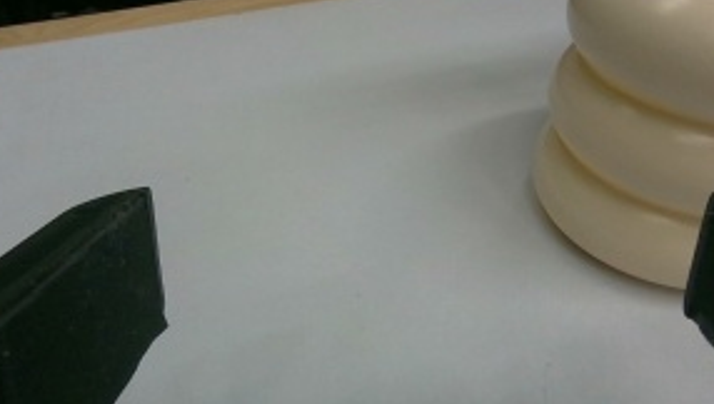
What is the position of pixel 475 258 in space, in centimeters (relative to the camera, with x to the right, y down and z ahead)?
(4.5, 2.1, 20.5)

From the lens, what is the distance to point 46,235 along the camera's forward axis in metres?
0.076

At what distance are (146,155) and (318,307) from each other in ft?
0.413

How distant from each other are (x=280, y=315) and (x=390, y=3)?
282mm

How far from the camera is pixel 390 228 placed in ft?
0.716

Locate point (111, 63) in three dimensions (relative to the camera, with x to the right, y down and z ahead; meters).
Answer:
(-0.150, -0.085, 0.333)

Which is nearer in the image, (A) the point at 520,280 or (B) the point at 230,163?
(A) the point at 520,280

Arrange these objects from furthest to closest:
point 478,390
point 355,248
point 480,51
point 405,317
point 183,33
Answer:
point 183,33 → point 480,51 → point 355,248 → point 405,317 → point 478,390

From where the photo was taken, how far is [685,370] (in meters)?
0.166

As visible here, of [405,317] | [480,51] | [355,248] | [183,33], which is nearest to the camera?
[405,317]

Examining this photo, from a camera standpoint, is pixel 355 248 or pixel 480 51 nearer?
pixel 355 248

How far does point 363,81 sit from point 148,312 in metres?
0.244

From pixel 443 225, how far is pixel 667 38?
0.347ft

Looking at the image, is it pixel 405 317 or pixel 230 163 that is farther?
pixel 230 163

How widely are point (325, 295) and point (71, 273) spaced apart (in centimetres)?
12.9

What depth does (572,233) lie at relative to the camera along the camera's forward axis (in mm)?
198

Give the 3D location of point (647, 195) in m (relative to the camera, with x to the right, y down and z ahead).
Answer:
(0.092, -0.002, 0.168)

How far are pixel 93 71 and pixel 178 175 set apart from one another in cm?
12.9

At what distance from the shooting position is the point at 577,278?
0.195 meters

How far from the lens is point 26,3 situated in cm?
147.4

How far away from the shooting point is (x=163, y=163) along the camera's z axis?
255mm

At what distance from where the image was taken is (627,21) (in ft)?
0.483

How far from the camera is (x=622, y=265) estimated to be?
0.186 metres
